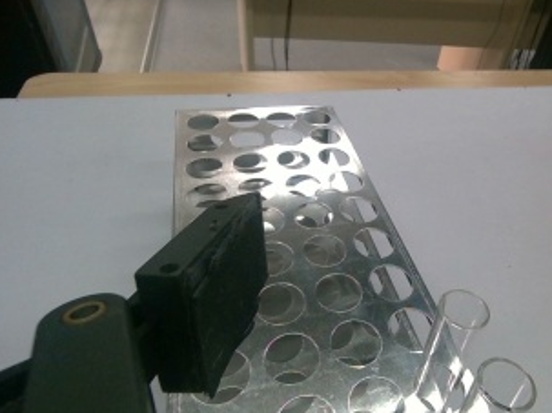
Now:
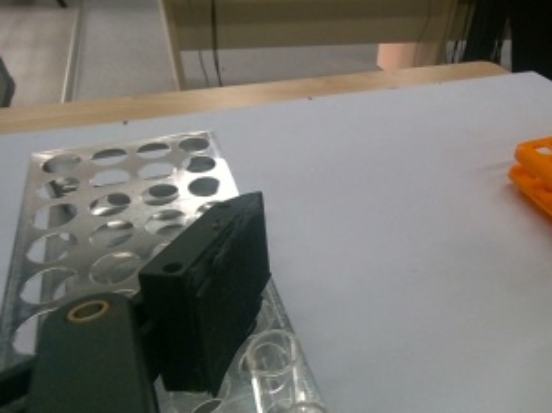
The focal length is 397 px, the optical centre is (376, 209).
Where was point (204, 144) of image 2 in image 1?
[326, 118]
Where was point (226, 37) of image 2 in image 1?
[299, 27]
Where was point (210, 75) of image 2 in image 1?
[278, 62]
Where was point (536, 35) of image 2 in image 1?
out of view
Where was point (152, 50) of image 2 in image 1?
[223, 34]
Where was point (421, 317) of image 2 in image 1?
[518, 313]
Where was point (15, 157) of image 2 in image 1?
[136, 116]
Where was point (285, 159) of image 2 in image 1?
[378, 144]
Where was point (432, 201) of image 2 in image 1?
[523, 201]
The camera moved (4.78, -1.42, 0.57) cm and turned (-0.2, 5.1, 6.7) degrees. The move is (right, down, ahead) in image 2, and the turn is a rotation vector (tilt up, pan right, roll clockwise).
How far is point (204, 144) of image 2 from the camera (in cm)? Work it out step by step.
Same point in image 1: (326, 118)
Lens distortion: small
Without the rotation = (326, 118) rotated by (0.2, -5.1, -6.7) degrees = (279, 124)
Shift in x = 279 - 204 = 75 px
Pixels from centre = 279 - 376 = -97 px
Depth = (focal length * move right - pixels from centre * move ahead) / shift = (397 * 4.78 - (-97) * 0.57) / 75 = (1897.66 - (-55.29)) / 75 = 1952.95 / 75 = 26.0 cm
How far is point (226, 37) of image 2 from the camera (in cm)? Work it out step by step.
Same point in image 1: (299, 27)
Lens distortion: small
Without the rotation = (299, 27) rotated by (0.2, -5.1, -6.7) degrees = (240, 34)
Shift in x = 240 - 226 = 14 px
Pixels from centre = 240 - 376 = -136 px
Depth = (focal length * move right - pixels from centre * move ahead) / shift = (397 * 4.78 - (-136) * 0.57) / 14 = (1897.66 - (-77.52)) / 14 = 1975.18 / 14 = 141.1 cm
